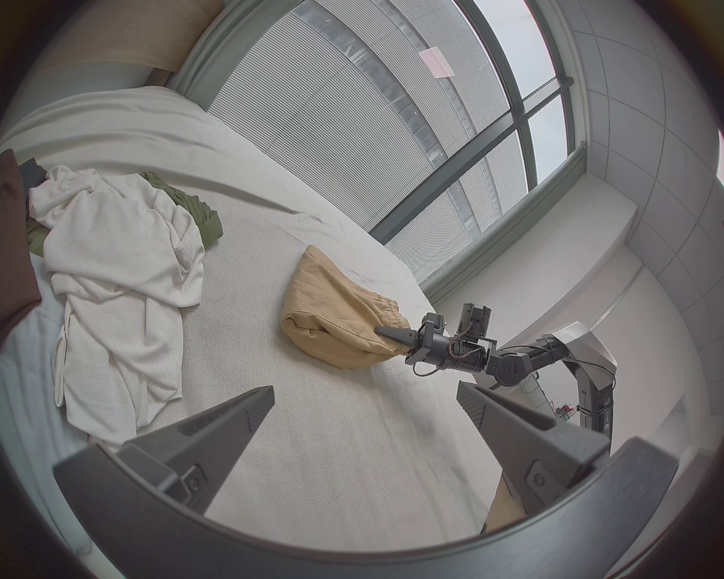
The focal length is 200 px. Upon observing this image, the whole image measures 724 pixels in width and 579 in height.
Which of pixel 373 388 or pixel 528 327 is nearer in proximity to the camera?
pixel 373 388

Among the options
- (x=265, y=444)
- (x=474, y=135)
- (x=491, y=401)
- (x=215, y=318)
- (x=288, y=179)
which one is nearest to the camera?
(x=491, y=401)

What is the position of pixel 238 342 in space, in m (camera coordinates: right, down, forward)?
(-0.140, 0.061, 0.196)

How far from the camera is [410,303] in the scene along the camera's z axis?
0.89 meters

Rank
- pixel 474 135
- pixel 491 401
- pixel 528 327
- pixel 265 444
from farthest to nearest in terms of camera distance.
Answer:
pixel 528 327 → pixel 474 135 → pixel 265 444 → pixel 491 401

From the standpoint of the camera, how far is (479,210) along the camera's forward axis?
145.5cm

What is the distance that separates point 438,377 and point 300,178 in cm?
118.7

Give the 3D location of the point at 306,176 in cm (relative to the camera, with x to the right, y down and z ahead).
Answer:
(-32.0, -65.9, 101.5)

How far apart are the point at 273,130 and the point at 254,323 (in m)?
1.07

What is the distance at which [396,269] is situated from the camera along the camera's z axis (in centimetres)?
116.2

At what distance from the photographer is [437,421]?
386 mm

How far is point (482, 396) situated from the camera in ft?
0.23

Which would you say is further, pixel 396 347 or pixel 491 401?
pixel 396 347

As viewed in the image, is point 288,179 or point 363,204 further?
point 363,204

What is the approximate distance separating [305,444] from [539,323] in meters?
2.23

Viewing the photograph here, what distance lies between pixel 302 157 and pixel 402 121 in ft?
2.12

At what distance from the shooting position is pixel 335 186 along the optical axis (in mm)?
1123

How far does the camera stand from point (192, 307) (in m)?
0.17

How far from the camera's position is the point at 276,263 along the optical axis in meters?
0.34

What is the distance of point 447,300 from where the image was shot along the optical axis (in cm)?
199.3

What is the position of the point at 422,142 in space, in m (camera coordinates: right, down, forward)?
(0.411, -0.980, 1.076)

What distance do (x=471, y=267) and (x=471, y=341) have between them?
5.687 feet
